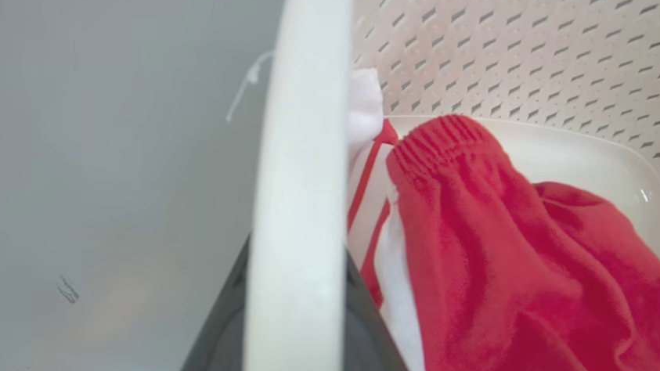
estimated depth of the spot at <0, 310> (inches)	11
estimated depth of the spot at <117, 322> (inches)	12
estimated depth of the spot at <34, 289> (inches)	11
